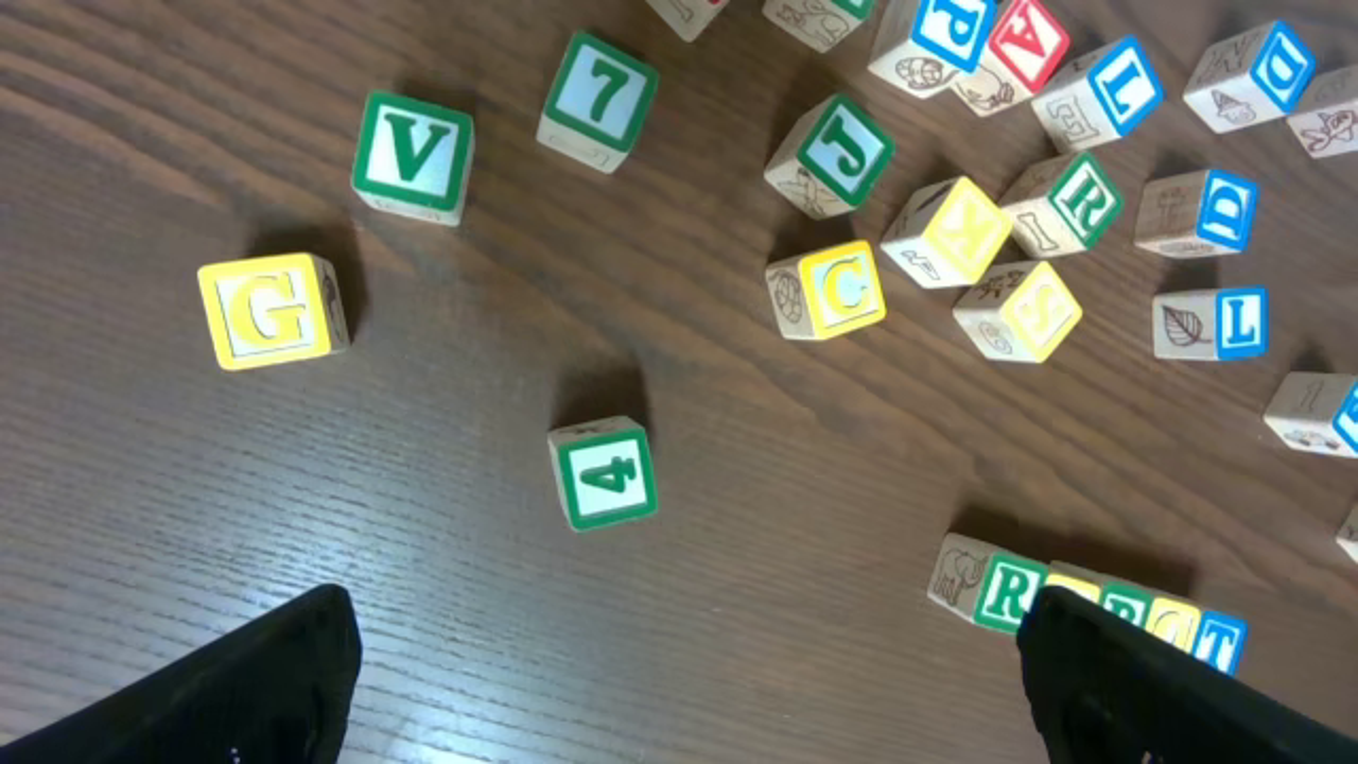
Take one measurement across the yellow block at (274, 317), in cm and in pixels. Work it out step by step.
Actual span: about 3.0 cm
Edge pixels: (264, 258), (282, 362)
Span in the image = sqrt((282 - 264)^2 + (362 - 258)^2) = 106 px
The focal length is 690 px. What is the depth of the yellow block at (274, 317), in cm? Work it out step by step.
Depth = focal length * actual span / span in the image = 690 * 3.0 / 106 = 19.5 cm
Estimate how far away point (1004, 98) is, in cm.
27.4
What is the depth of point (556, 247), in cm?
24.8
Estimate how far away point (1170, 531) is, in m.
0.339
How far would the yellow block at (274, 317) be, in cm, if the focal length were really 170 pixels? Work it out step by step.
Depth = focal length * actual span / span in the image = 170 * 3.0 / 106 = 4.8 cm
